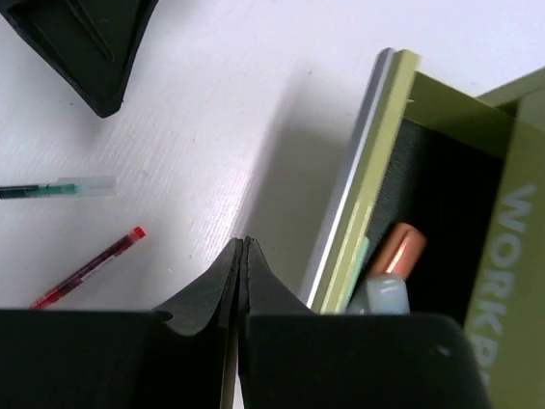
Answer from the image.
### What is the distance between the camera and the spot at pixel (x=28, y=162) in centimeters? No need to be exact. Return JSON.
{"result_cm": 29}

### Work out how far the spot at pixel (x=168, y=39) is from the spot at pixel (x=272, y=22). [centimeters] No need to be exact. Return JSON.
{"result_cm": 10}

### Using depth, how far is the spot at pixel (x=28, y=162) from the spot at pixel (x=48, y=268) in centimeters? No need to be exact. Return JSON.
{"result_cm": 8}

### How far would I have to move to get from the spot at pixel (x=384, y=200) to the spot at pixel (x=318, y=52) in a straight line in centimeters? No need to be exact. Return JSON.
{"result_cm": 17}

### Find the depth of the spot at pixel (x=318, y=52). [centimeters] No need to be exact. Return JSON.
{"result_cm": 35}

